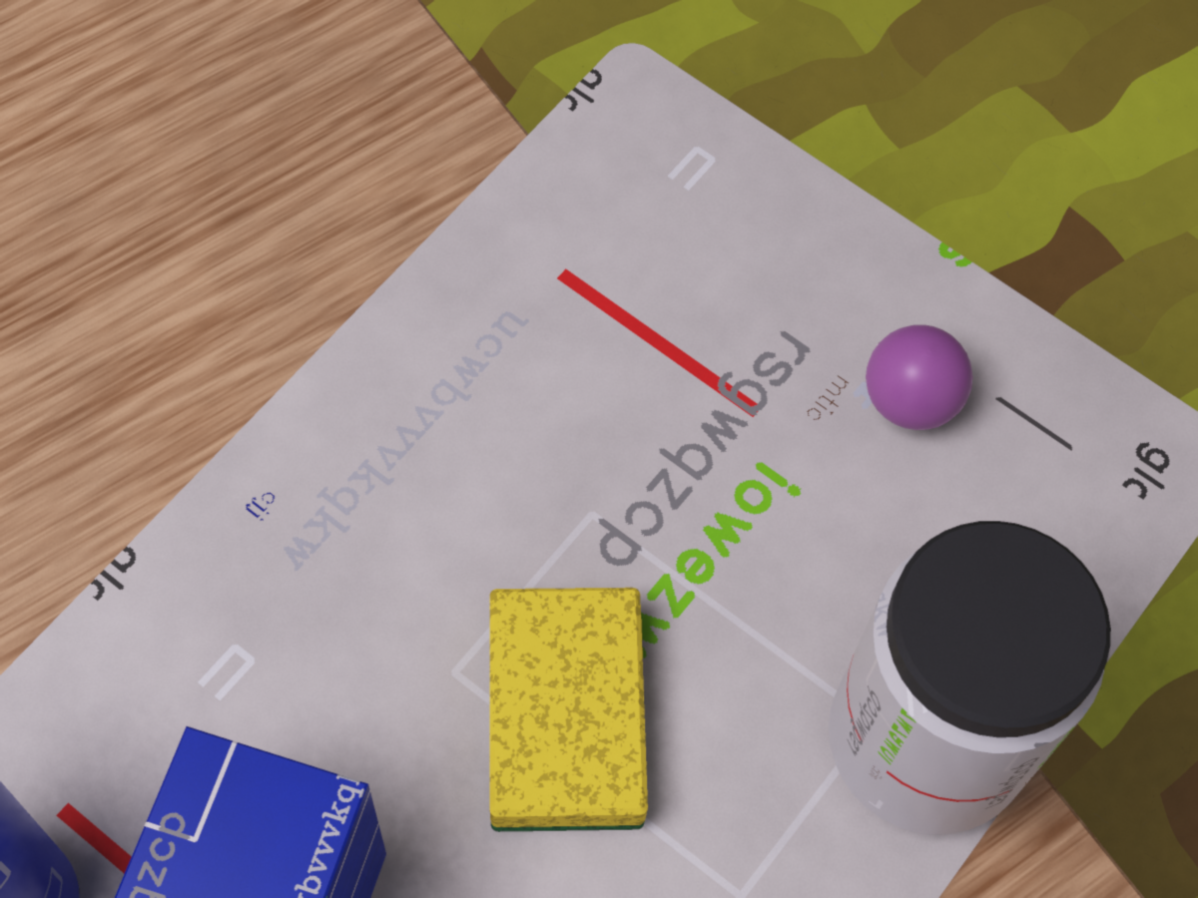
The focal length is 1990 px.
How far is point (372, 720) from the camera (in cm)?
76.0
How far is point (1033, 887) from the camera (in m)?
0.743
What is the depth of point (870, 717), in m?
0.687
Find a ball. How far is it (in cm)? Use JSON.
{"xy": [918, 377], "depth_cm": 78.6}
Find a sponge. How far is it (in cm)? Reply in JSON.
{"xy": [566, 709], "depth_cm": 73.9}
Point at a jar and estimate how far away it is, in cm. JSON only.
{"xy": [968, 675], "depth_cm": 63.6}
